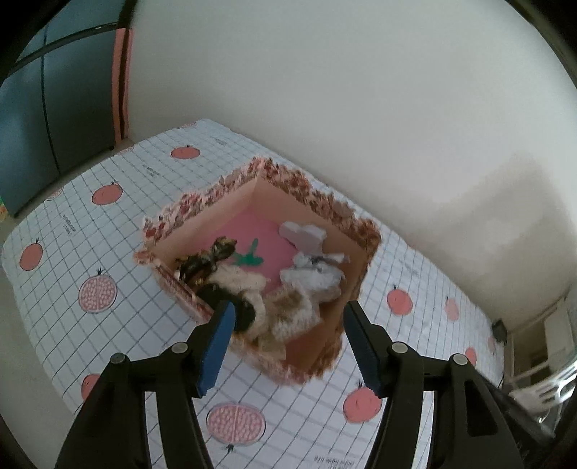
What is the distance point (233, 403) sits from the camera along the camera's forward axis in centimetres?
21.6

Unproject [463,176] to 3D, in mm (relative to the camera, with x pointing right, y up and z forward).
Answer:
(439, 175, 405)

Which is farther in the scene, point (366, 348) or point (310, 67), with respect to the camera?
point (310, 67)

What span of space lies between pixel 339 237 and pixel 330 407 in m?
0.259

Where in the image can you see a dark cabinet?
(40, 121)

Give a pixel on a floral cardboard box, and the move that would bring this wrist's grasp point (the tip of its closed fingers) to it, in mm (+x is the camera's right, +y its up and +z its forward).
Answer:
[346,231], offset (92, 59, 205)

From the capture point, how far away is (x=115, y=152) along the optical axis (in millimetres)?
941

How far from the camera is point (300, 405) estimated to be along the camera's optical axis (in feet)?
0.778

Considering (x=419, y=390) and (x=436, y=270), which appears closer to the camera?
(x=419, y=390)

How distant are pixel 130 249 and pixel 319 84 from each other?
0.537 meters

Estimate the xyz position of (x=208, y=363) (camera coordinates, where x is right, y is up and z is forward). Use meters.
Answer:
(-0.029, -0.043, 0.070)

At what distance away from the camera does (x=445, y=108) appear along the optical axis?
1.083 ft

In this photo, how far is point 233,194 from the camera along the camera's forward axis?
1.048ft

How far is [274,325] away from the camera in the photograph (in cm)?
21.9

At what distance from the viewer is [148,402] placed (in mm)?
179

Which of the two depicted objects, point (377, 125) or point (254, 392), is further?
point (377, 125)

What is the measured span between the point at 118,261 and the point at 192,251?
4.95 inches

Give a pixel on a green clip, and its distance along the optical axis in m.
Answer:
[249, 256], 0.340 m

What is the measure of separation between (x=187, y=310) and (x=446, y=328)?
52.1cm

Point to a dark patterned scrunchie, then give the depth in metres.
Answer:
[207,260], 0.265 metres

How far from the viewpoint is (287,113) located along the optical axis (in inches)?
20.50
